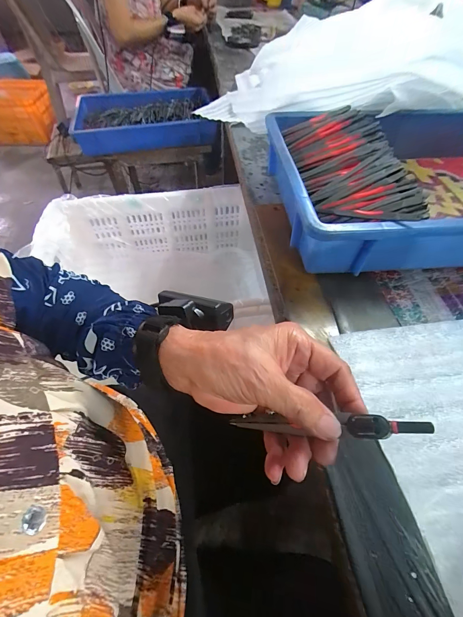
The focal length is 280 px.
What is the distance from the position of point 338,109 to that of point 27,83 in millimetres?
2460

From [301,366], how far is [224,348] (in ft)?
0.187

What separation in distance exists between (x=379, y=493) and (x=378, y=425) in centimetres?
8.5

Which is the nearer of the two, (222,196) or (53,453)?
(53,453)

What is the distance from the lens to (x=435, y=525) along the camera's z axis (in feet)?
0.662

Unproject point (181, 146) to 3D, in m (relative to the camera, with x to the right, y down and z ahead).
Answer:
(-0.158, -0.516, 0.904)

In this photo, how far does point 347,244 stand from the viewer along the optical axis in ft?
0.922

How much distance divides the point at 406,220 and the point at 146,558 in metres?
0.385

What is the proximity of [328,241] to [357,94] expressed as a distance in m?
0.263

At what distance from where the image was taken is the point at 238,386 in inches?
6.96

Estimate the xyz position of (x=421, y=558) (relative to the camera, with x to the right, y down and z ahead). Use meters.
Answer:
(0.124, 0.163, 0.186)

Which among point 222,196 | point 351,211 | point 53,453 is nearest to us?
point 53,453

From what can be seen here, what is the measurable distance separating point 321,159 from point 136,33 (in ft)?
3.842

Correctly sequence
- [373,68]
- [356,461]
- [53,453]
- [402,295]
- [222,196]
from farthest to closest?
[222,196] > [373,68] > [402,295] > [356,461] > [53,453]

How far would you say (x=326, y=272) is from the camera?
334mm

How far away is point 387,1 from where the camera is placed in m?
0.459

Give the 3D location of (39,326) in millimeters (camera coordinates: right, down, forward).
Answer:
(-172, 16, 256)

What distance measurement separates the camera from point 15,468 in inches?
6.22

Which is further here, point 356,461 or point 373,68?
point 373,68

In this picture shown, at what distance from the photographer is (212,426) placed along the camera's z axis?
411 mm

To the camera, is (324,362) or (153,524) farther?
(153,524)

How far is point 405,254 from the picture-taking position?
30.9 cm

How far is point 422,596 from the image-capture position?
0.577 feet
